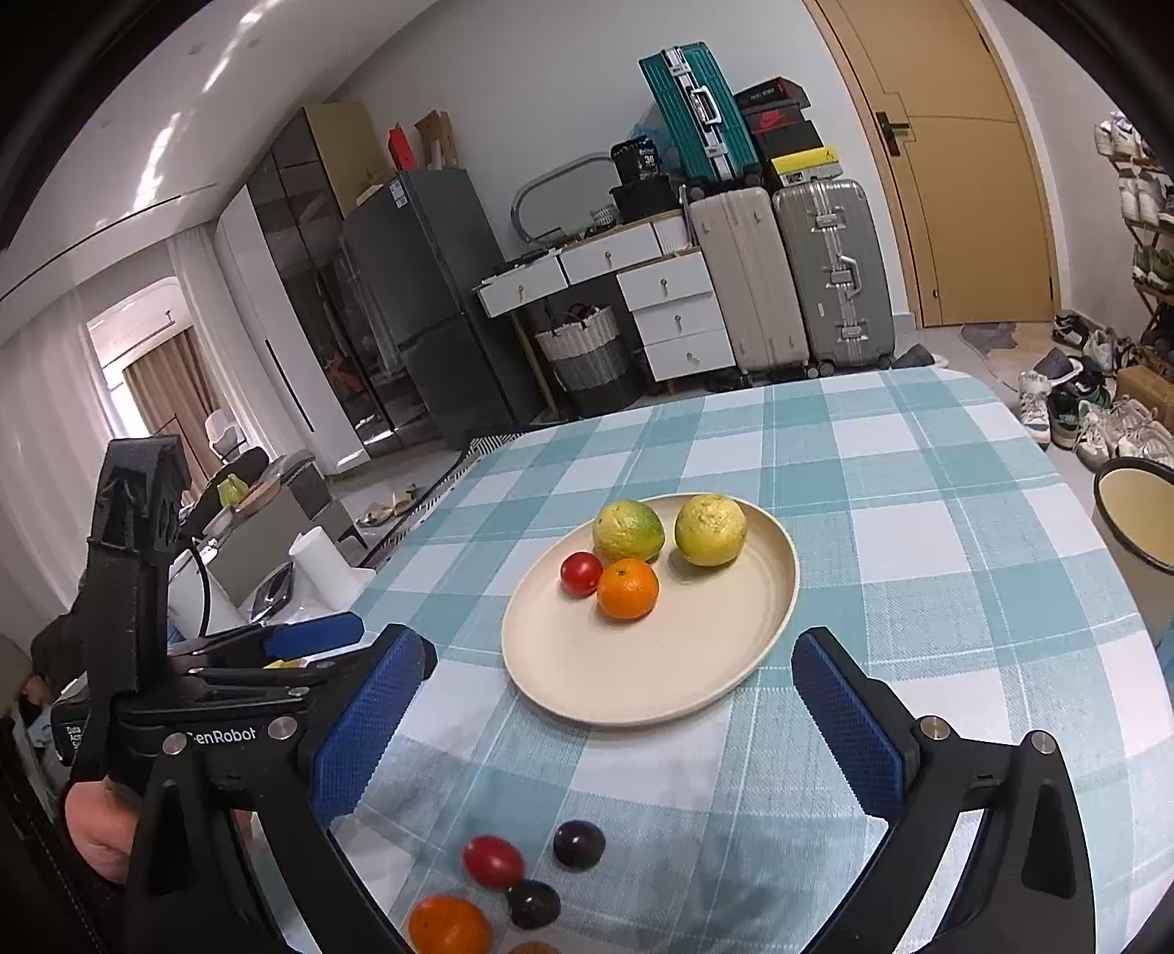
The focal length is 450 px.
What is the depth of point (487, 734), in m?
0.275
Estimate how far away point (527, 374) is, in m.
2.343
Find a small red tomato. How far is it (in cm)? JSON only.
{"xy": [580, 571], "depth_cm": 34.6}
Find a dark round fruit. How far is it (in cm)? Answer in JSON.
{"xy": [580, 842], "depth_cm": 17.4}
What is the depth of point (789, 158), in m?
1.381
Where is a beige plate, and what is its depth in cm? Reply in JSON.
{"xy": [588, 667], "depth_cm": 29.2}
